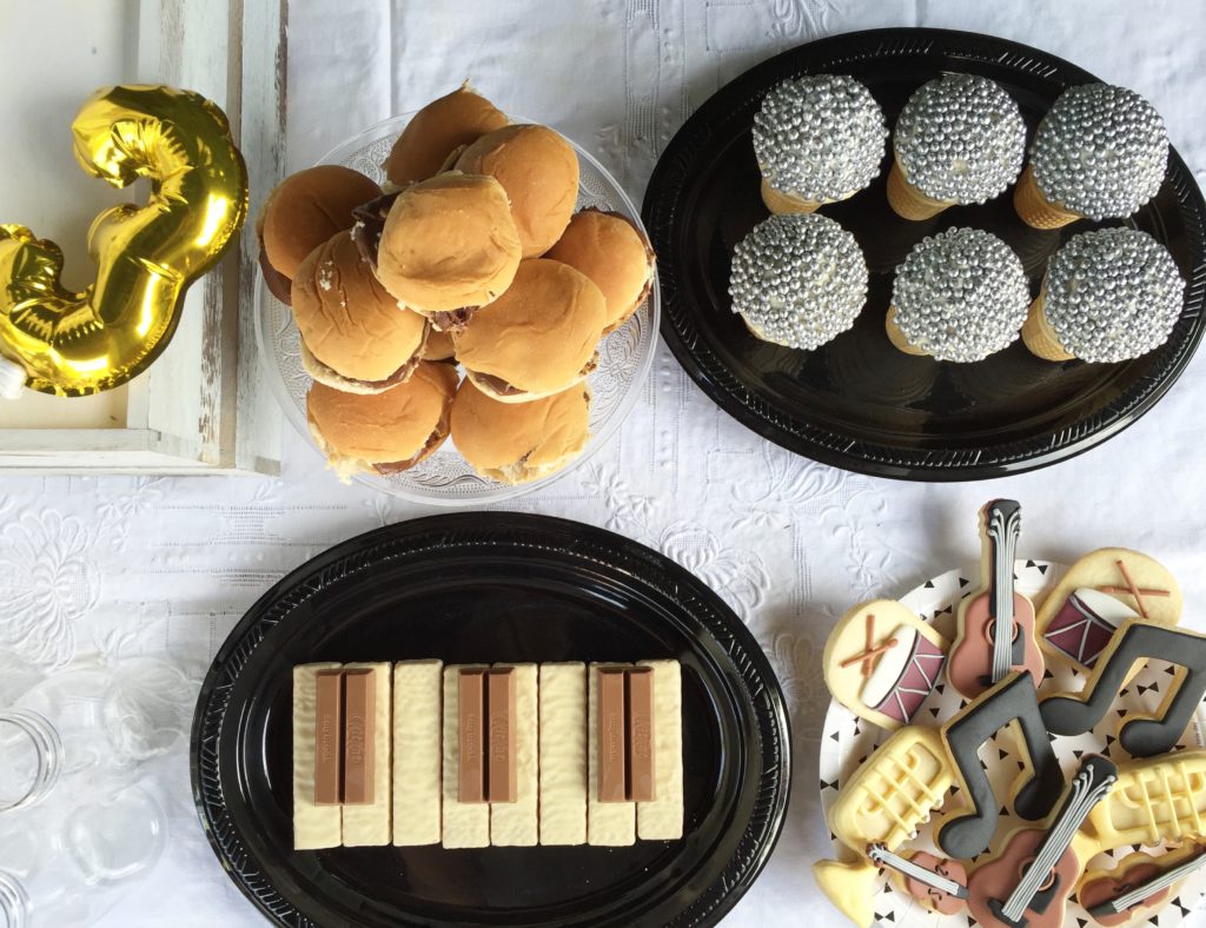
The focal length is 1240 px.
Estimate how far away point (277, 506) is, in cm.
79.5
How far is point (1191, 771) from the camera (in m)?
0.755
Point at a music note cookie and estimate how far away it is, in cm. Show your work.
Pixel: (973, 775)
Edges: (968, 857), (1024, 671)
Size in the image = sqrt((1024 - 968)^2 + (857 - 671)^2) = 194 px
Physical size ≈ 11.7 cm
Depth = focal length * physical size / size in the image = 1240 * 11.7 / 194 = 74.8 cm
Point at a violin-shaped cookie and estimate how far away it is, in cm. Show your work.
Pixel: (995, 612)
Edges: (988, 687), (1005, 499)
Size in the image = sqrt((1005 - 988)^2 + (687 - 499)^2) = 189 px
Physical size ≈ 11.6 cm
Depth = focal length * physical size / size in the image = 1240 * 11.6 / 189 = 76.1 cm
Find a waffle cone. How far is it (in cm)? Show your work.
Pixel: (1039, 205)
Edges: (1018, 185), (1061, 225)
Size in the image = sqrt((1061 - 1018)^2 + (225 - 185)^2) = 59 px
Physical size ≈ 3.7 cm
Depth = focal length * physical size / size in the image = 1240 * 3.7 / 59 = 77.8 cm
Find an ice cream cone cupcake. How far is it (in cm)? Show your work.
Pixel: (1105, 299)
Edges: (1024, 342), (1174, 263)
Size in the image = sqrt((1174 - 1024)^2 + (342 - 263)^2) = 170 px
Physical size ≈ 10.0 cm
Depth = focal length * physical size / size in the image = 1240 * 10.0 / 170 = 72.9 cm
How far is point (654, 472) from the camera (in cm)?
80.0
